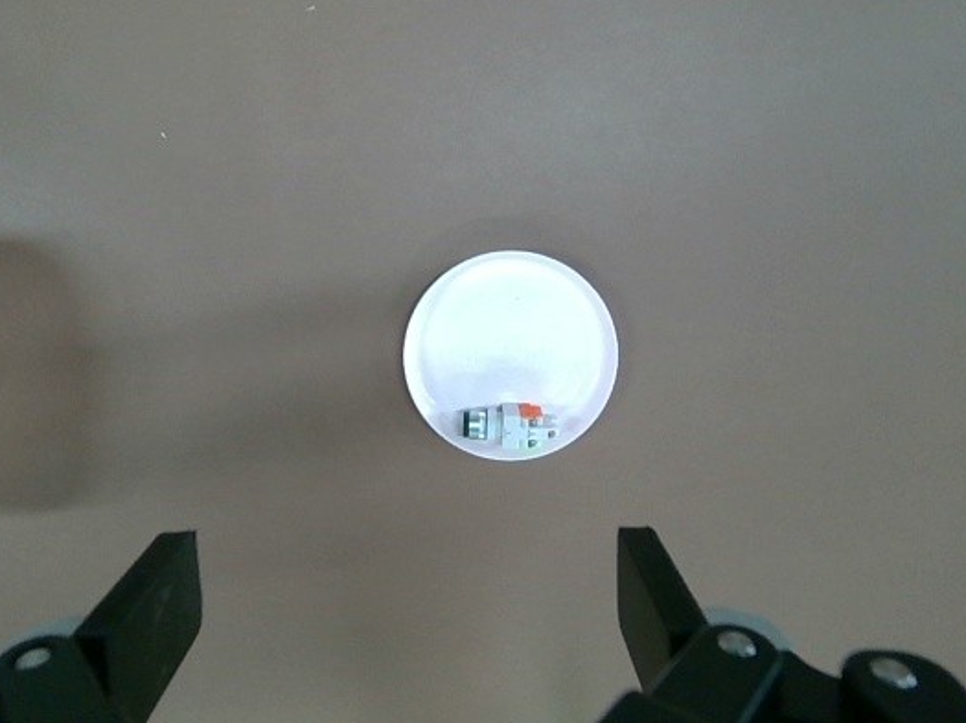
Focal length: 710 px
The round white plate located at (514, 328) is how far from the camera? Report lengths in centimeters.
Approximately 62.4 cm

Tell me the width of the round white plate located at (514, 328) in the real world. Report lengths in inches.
Approximately 7.3 in

